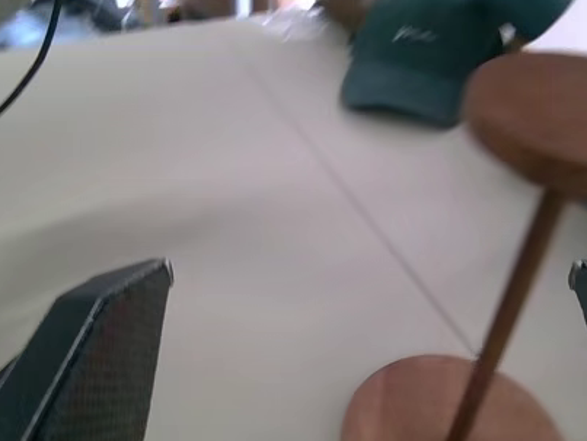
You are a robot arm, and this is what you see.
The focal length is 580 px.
> Find which of pixel (414, 409) and pixel (24, 384) lies farther from the camera. Tell me briefly.
Probably pixel (414, 409).
> Farther one, pixel (500, 128) or pixel (353, 112)? Tell me briefly.
pixel (353, 112)
> Tell me the distance from the camera to pixel (96, 395). I need it in centimetres. Tell me briefly.
Roughly 6.8 centimeters.
> How much further away from here is pixel (297, 160) than pixel (310, 414) in centimetres? Tell me briefly.
Roughly 22.3 centimeters.
> Pixel (310, 414) to pixel (353, 112), how far in centimetres? Tell me briefly.
About 40.0 centimeters.
